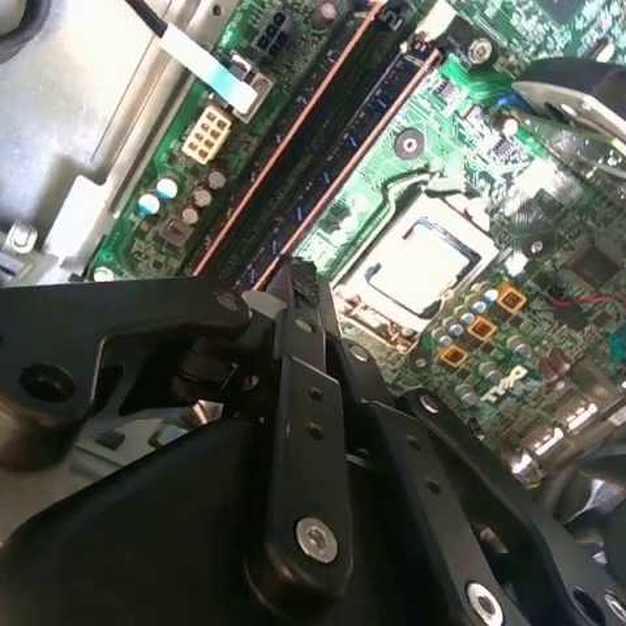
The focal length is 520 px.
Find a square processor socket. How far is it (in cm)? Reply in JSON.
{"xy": [425, 257], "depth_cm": 22.1}
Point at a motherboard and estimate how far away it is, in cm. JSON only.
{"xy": [500, 234], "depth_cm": 22.2}
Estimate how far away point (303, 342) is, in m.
0.112
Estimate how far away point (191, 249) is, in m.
0.218
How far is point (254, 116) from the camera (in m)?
0.191
